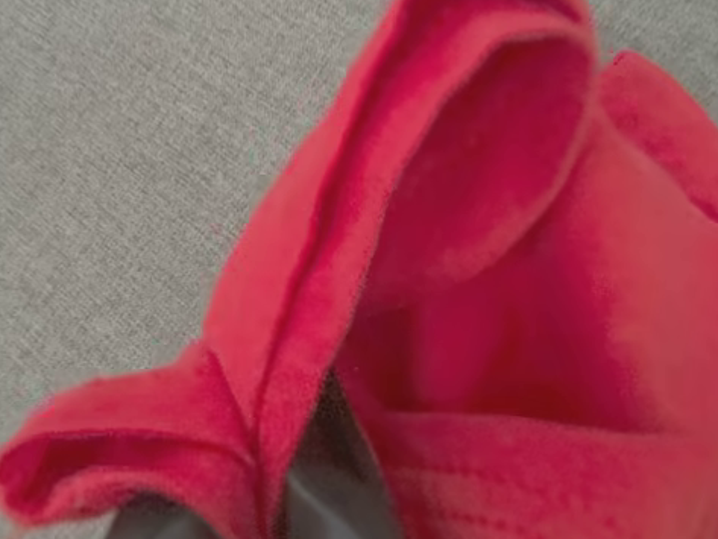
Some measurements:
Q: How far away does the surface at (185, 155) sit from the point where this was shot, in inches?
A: 7 inches
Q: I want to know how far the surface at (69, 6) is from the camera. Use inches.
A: 8 inches
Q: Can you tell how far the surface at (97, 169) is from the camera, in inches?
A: 7 inches
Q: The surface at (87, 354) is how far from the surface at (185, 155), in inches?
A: 2 inches
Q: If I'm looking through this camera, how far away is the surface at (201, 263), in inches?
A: 7 inches
